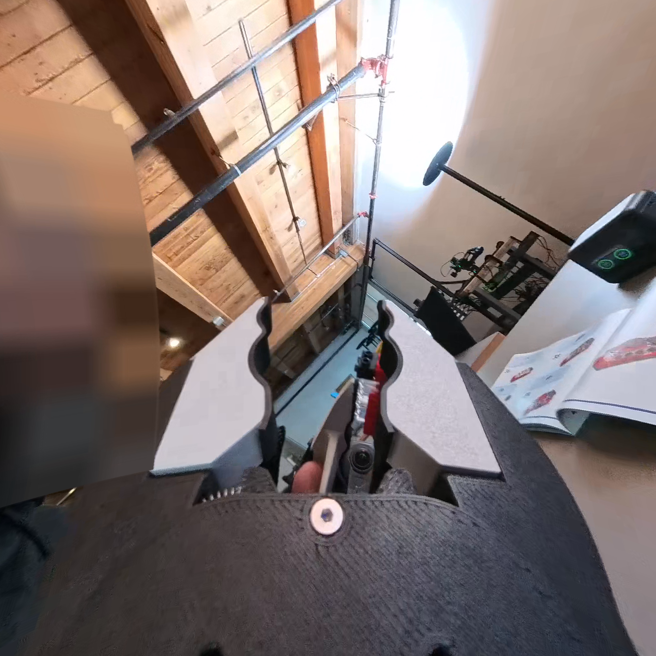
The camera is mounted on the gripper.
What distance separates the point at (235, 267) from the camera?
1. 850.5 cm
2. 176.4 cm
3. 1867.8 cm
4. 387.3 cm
4
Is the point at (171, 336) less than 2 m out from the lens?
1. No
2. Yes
1
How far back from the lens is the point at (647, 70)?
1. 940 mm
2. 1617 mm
2
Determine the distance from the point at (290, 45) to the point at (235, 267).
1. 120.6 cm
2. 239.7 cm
2
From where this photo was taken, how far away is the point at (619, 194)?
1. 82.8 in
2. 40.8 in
1
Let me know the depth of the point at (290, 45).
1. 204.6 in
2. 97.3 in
2
